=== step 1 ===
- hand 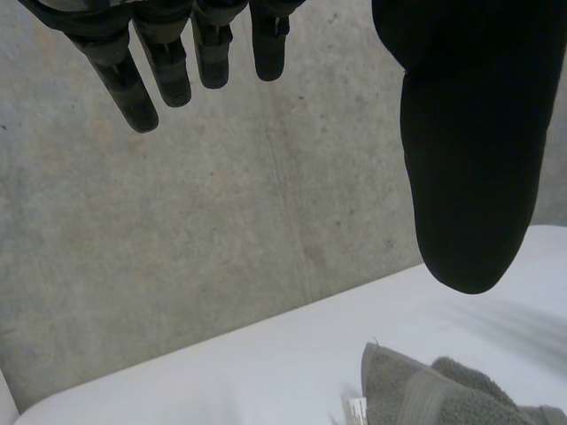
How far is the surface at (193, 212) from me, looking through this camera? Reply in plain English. 66.4 centimetres or so.
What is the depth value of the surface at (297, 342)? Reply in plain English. About 63.0 centimetres from the camera.
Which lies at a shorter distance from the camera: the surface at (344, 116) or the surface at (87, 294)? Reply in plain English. The surface at (87, 294) is closest.
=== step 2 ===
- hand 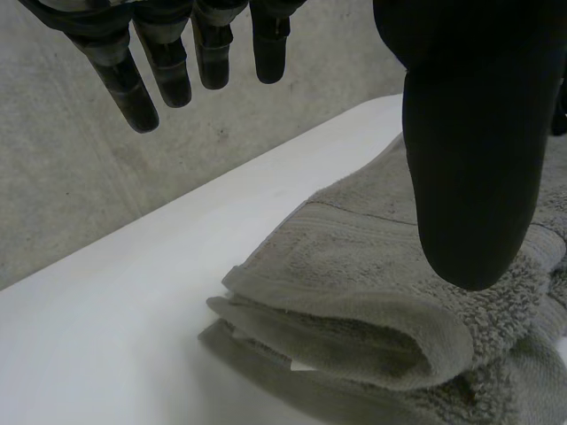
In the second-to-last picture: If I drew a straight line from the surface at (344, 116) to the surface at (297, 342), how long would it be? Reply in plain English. Around 46.4 centimetres, point to point.
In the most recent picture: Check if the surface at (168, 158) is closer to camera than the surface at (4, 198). No
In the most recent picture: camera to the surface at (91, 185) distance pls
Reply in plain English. 55.9 centimetres from the camera.
